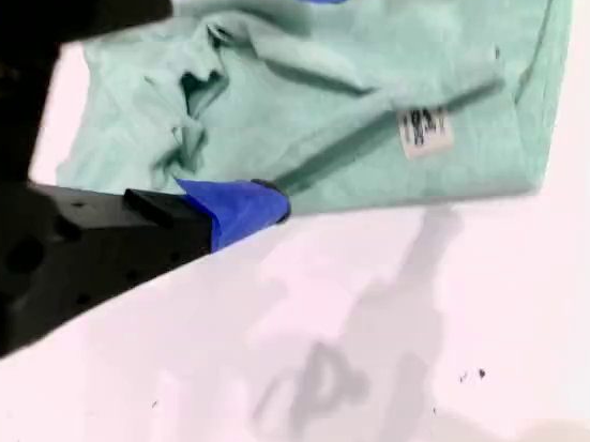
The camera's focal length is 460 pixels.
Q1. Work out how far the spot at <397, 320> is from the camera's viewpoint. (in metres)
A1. It's about 0.183 m away.

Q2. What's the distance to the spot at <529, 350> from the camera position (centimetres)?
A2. Looks like 15.2 cm.

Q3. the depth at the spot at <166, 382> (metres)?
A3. About 0.270 m.

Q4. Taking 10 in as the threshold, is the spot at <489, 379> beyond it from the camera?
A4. Nope.

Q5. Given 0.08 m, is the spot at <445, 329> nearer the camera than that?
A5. Nope.

